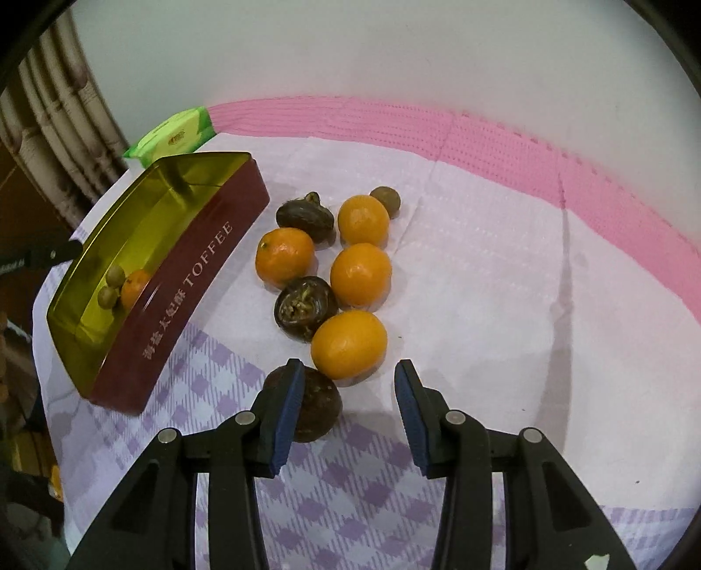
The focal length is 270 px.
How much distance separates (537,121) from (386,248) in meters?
0.307

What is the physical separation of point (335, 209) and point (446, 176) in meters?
0.113

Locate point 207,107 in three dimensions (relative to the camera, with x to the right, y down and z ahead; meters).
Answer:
(-0.340, -0.457, 0.462)

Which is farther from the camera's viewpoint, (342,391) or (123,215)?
(123,215)

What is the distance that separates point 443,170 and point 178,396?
0.299 metres

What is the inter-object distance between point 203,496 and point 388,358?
0.149m

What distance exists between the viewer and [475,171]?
232 millimetres

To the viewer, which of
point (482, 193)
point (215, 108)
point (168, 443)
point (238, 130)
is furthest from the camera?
point (215, 108)

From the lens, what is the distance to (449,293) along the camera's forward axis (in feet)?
0.562

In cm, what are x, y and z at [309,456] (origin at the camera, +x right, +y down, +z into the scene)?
(-2.2, 8.8, 13.1)

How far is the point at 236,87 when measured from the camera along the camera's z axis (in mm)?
393

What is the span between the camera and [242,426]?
7.2 centimetres

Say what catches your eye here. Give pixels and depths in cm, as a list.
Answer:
- mandarin (349, 344): 13.0 cm
- lilac checked cloth (373, 496): 11.7 cm
- dark brown fruit (318, 410): 12.2 cm

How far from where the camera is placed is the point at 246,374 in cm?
15.7

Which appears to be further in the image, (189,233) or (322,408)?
(189,233)

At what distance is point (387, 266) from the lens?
0.516ft

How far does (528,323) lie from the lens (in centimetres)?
15.3

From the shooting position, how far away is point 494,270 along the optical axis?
0.576 feet
